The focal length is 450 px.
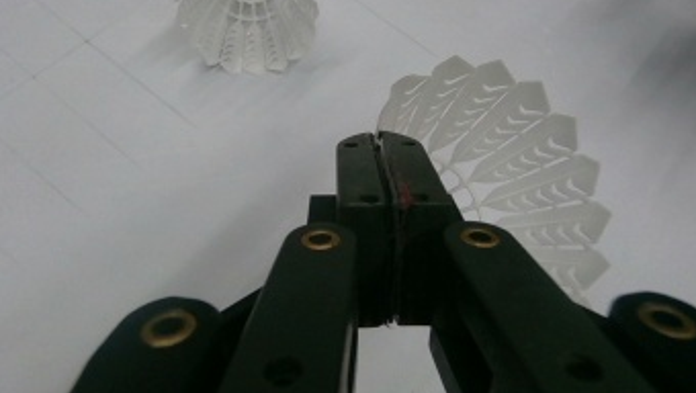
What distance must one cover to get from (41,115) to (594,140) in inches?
10.88

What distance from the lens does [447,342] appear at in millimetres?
82

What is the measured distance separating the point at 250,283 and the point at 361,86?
115 millimetres

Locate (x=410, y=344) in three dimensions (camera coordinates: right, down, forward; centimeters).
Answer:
(2.6, 6.2, 18.5)

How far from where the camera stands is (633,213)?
22.4 centimetres

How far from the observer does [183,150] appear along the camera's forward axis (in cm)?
20.6

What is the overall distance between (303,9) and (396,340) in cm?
15.9

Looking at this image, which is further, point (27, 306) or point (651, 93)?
point (651, 93)

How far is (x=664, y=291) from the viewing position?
0.210 meters

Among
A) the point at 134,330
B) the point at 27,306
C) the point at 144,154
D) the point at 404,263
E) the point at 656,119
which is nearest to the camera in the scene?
the point at 134,330

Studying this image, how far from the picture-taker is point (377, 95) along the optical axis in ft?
0.760

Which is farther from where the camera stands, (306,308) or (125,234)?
(125,234)

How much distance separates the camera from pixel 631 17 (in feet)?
0.912

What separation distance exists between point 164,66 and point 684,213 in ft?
0.909

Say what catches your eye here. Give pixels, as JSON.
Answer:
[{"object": "shuttlecock", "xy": [516, 189]}]

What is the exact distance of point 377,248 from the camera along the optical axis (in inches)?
3.50

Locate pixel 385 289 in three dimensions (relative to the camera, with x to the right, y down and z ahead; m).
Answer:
(0.008, 0.019, 0.090)

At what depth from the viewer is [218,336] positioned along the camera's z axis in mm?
62
